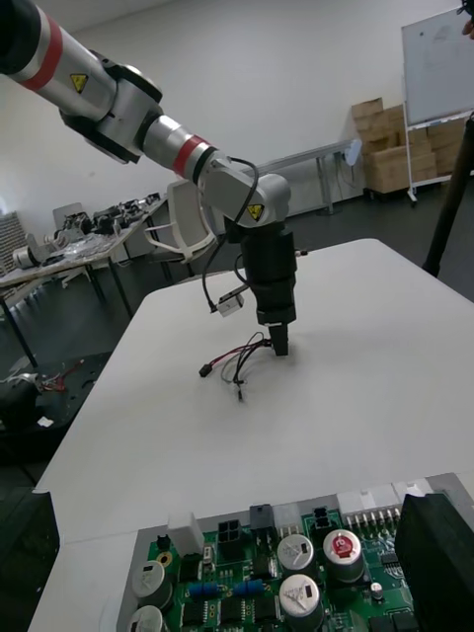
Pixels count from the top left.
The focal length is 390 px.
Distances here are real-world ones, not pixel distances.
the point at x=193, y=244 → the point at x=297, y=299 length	2.387 meters
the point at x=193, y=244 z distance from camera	3.163 meters
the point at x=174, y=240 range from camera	3.119 meters
